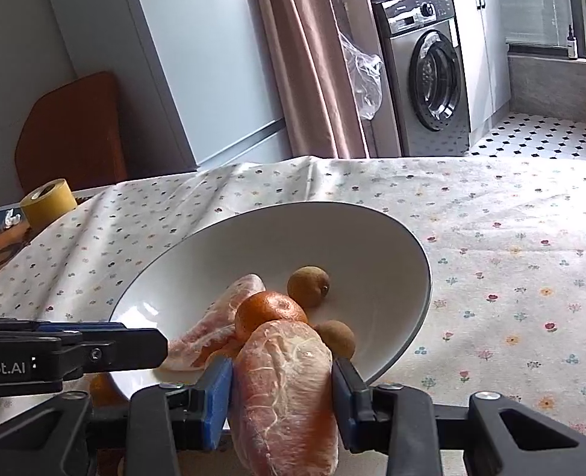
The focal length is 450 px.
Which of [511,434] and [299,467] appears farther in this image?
[299,467]

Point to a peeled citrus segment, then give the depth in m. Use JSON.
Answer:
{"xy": [286, 405], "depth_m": 0.112}

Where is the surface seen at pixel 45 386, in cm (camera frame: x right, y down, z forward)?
(-8.1, 4.8, 12.5)

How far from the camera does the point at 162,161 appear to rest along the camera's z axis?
116.8 centimetres

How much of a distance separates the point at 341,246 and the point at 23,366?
0.236m

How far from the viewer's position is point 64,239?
1.690 ft

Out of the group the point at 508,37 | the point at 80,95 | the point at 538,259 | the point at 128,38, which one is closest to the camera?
the point at 538,259

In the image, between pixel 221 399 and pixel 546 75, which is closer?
pixel 221 399

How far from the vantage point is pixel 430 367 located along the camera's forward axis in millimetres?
236

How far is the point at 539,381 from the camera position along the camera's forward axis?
0.205 metres

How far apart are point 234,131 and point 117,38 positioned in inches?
16.09

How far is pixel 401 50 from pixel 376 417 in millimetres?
1707

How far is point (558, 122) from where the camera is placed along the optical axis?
222.7 centimetres

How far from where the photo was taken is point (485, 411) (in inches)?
3.12

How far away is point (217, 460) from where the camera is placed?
0.704 ft

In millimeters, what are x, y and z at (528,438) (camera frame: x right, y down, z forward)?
(46, 38, 72)

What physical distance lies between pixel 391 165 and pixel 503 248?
0.615 ft

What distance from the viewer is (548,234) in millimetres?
304
